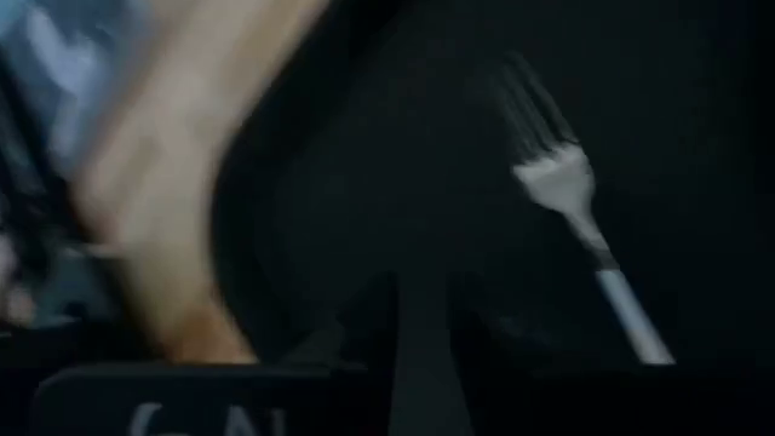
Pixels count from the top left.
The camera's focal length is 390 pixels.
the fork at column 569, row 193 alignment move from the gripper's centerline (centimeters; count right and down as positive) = 5.6, -1.6
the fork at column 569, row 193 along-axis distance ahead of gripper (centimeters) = 4.3
